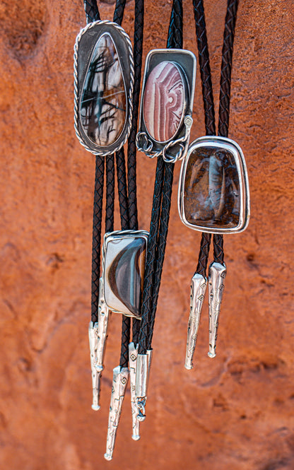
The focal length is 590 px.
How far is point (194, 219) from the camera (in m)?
0.299
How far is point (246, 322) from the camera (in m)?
0.372
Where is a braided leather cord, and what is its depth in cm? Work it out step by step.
Pixel: (124, 227)
Opposite edges: (122, 147), (124, 365)
Span in pixels = √((124 - 122)² + (365 - 147)²) = 218 px
Real span ≈ 12.2 cm
Distance from the camera = focal length × real span / span in pixels = 590 × 12.2 / 218 = 33.0 cm
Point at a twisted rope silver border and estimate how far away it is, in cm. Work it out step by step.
Pixel: (76, 85)
Opposite edges: (102, 155), (103, 20)
Span in pixels = √((103 - 102)² + (155 - 20)²) = 135 px
Real span ≈ 7.1 cm
Distance from the camera = focal length × real span / span in pixels = 590 × 7.1 / 135 = 31.0 cm
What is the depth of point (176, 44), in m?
0.301
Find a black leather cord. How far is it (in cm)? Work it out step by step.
Pixel: (150, 258)
Opposite edges: (142, 353), (160, 156)
Span in pixels = √((160 - 142)² + (353 - 156)²) = 198 px
Real span ≈ 10.5 cm
Distance from the camera = focal length × real span / span in pixels = 590 × 10.5 / 198 = 31.3 cm
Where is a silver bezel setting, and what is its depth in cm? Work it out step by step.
Pixel: (80, 75)
Opposite edges: (102, 21), (103, 155)
Span in pixels = √((103 - 102)² + (155 - 21)²) = 134 px
Real span ≈ 6.8 cm
Distance from the camera = focal length × real span / span in pixels = 590 × 6.8 / 134 = 29.9 cm
